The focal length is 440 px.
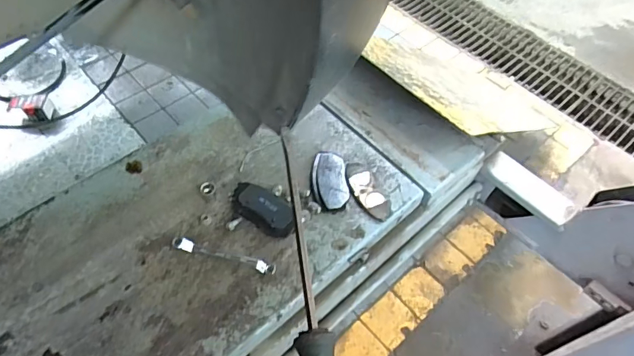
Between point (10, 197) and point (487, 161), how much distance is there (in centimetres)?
166.3

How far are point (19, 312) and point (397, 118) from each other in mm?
823

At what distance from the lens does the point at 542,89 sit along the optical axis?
2.245 meters

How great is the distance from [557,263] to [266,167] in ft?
2.318

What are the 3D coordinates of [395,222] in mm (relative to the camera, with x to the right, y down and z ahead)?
(157, 88, 876)

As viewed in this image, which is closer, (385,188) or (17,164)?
(385,188)

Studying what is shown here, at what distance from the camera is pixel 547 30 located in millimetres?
2432

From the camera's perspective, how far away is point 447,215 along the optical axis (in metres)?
1.036

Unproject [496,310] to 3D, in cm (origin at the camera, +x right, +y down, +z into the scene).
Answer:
(61.8, 45.7, 151.5)

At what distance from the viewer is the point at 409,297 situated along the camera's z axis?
1523mm

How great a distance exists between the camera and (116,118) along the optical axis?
1.885 meters

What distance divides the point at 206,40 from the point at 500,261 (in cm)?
148.0

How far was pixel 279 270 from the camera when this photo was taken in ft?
2.578

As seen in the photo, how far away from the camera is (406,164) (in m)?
0.943

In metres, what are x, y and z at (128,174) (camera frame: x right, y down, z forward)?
(-0.379, -0.007, 0.884)

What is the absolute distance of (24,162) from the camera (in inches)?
68.94

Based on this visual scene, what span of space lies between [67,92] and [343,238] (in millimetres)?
1631

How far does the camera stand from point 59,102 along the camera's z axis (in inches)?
73.91

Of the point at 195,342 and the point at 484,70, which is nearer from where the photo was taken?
the point at 195,342

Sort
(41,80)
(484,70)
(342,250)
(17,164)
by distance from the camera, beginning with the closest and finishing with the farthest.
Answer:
(342,250)
(17,164)
(41,80)
(484,70)

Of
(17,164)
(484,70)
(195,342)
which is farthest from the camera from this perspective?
(484,70)

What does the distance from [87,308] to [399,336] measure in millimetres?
1013

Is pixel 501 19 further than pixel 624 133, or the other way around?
pixel 501 19
